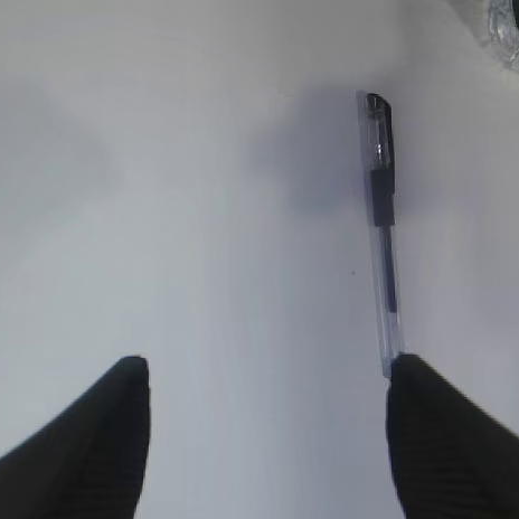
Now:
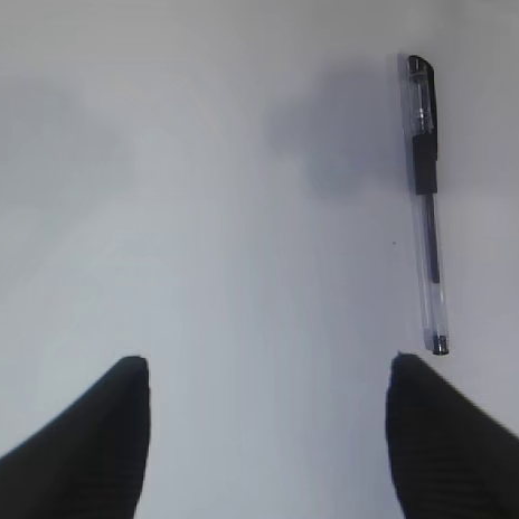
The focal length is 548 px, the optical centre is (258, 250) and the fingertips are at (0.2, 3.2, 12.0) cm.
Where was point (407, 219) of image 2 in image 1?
[367, 247]
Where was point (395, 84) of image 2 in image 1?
[355, 118]
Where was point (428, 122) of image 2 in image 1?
[386, 157]
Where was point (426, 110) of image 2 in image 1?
[383, 146]
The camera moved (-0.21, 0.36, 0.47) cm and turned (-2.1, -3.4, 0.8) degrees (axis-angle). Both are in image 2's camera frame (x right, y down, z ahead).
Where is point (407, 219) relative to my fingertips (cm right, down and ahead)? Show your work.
Match in image 1: (367, 247)
Lens distortion: small
With the camera's turn undone = (367, 247) rotated by (2.1, 3.4, -0.8) degrees = (401, 225)
Shift in x = 401 - 407 = -6 px, too small to triangulate
Estimated depth ≈ 28.3 cm
Right of the camera = (x - centre x) * depth / focal length = (407 - 258) * 28.3 / 548 = 7.7 cm
Down from the camera = (y - centre y) * depth / focal length = (219 - 250) * 28.3 / 548 = -1.6 cm
Offset = (right, down, depth) - fingertips = (7.7, -1.6, 28.3) - (0.2, 3.2, 12.0) = (7.5, -4.8, 16.3) cm
Between the fingers? no
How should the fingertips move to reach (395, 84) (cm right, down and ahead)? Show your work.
Match in image 1: (355, 118)
Lens distortion: small
With the camera's turn undone = (355, 118) rotated by (2.1, 3.4, -0.8) degrees = (388, 93)
Shift in y = 93 - 84 = 9 px, too small to triangulate
Estimated depth ≈ 27.8 cm
Right of the camera = (x - centre x) * depth / focal length = (395 - 258) * 27.8 / 548 = 7.0 cm
Down from the camera = (y - centre y) * depth / focal length = (84 - 250) * 27.8 / 548 = -8.4 cm
Offset = (right, down, depth) - fingertips = (7.0, -8.4, 27.8) - (0.2, 3.2, 12.0) = (6.8, -11.6, 15.8) cm
Between the fingers? no
